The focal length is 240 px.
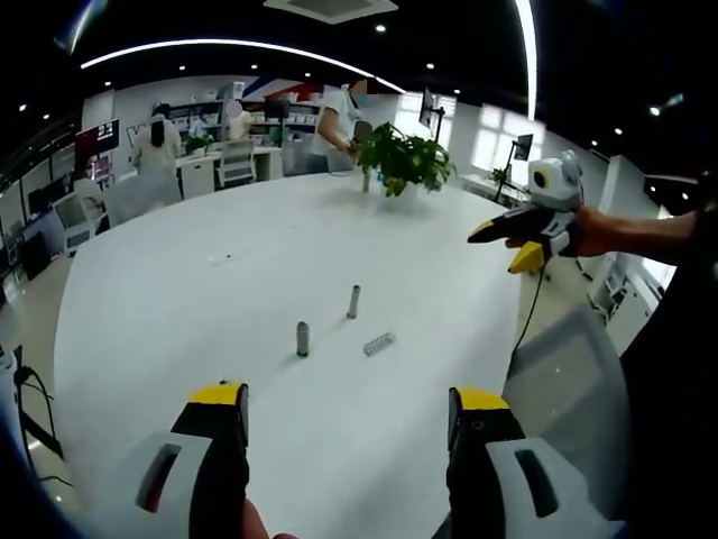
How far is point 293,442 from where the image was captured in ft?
0.672

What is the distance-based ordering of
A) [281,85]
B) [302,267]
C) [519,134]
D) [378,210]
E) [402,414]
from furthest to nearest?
[281,85]
[519,134]
[378,210]
[302,267]
[402,414]

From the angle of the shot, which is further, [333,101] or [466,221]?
[333,101]

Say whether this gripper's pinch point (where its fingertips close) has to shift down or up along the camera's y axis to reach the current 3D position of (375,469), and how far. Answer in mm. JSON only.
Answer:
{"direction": "down", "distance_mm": 139}

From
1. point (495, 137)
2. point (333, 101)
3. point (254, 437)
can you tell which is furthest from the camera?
point (495, 137)

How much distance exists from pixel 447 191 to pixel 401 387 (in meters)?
1.542

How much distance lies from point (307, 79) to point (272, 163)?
4.198 metres

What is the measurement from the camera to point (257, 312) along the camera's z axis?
1.171ft

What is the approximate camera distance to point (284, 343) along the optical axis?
1.043ft

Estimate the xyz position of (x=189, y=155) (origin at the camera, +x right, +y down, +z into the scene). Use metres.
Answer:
(-2.429, -1.845, 2.523)

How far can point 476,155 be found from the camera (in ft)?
14.648

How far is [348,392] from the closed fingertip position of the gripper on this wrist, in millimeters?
172

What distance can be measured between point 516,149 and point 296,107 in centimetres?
482.3

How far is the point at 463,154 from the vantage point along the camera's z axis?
464.0 cm

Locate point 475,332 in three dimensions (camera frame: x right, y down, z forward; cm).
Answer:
(21.8, 9.4, 37.9)

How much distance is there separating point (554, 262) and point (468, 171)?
296.8 centimetres

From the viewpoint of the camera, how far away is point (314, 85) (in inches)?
186.60

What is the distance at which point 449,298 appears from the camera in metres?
0.456

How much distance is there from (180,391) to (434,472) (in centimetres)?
31.9

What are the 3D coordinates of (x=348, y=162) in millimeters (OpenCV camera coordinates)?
(-35, -808, 1482)

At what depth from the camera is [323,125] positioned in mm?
1321

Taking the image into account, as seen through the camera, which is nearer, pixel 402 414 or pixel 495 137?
pixel 402 414

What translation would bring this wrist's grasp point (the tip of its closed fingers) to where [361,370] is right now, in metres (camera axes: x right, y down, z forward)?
(0.008, 0.060, 0.183)

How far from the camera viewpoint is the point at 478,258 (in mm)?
634

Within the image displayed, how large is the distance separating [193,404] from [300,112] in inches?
242.54

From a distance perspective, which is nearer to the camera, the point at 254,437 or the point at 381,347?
the point at 254,437

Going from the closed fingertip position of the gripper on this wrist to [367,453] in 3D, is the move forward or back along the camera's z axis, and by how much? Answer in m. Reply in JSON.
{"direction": "forward", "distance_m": 0.090}
